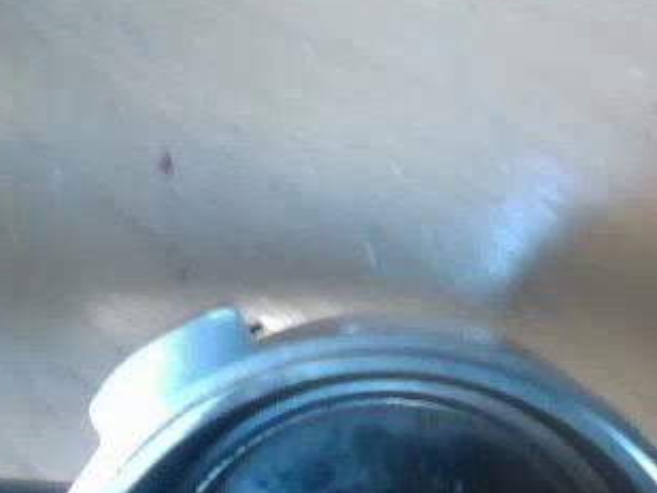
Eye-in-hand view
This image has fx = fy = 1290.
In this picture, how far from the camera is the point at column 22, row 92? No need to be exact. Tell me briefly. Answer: 285 mm from the camera.
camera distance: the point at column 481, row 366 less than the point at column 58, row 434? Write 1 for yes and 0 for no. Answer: 1
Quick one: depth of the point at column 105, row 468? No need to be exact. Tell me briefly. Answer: Estimated at 107 mm.
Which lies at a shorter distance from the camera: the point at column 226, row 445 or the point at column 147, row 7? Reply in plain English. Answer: The point at column 226, row 445, by the look of it.
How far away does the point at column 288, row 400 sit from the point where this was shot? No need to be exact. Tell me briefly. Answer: Roughly 119 mm from the viewpoint.
